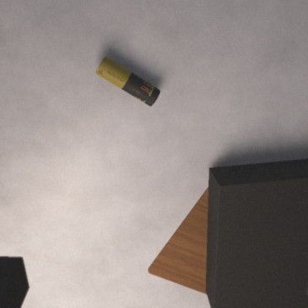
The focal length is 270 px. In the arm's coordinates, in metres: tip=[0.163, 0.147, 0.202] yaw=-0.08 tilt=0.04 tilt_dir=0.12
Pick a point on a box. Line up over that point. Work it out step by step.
Box: pixel (268, 230)
Going straight down, the gripper lands at: (137, 98)
Offset right in the picture: about 0.164 m
Offset up in the picture: about -0.160 m
Picture right, in the arm's axes = (cos(yaw), sin(yaw)) = (cos(-0.08), sin(-0.08)) = (0.997, -0.080)
Picture up, in the arm's axes = (-sin(yaw), cos(yaw)) = (0.080, 0.997)
Move = offset right * picture right + offset up * picture up = 0.164 * (0.997, -0.080) + (-0.160) * (0.080, 0.997) = (0.151, -0.173) m
New position = tip + move = (0.163, 0.147) + (0.151, -0.173) = (0.314, -0.026) m
Distance to move = sqrt(0.151^2 + (-0.173)^2) = 0.230 m
Lined up already (within 0.02 m)? 0.230 >= 0.02, so no
